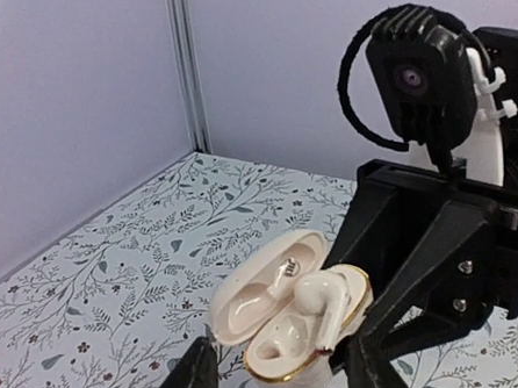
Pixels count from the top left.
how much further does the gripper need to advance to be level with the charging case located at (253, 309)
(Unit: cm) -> Roughly 2.8 cm.
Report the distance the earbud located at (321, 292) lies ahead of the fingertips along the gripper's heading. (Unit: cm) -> I'd say 2.8 cm.
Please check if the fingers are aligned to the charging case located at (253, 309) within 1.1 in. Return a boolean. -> true
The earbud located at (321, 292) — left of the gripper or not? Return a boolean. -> false
